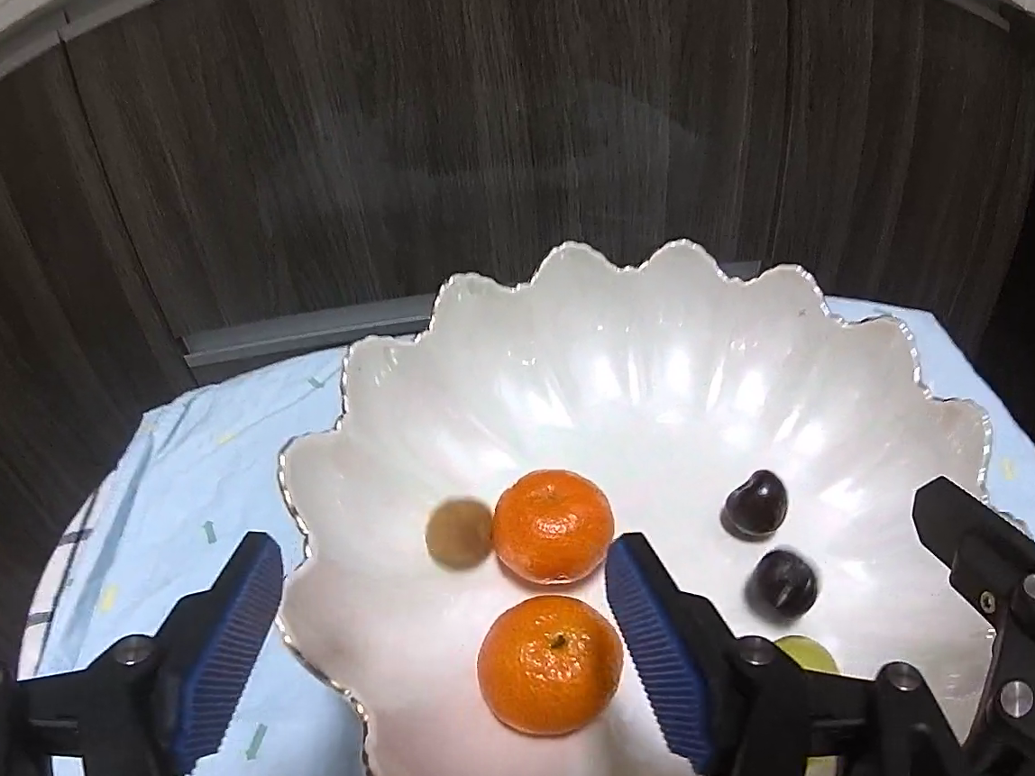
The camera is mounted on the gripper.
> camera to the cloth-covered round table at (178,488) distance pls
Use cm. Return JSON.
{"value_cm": 27.5}
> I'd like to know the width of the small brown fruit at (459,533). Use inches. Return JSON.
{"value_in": 1.0}
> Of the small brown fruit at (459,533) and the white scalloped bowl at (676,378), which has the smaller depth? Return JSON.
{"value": "small brown fruit"}
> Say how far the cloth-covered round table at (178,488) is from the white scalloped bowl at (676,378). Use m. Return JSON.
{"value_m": 0.270}
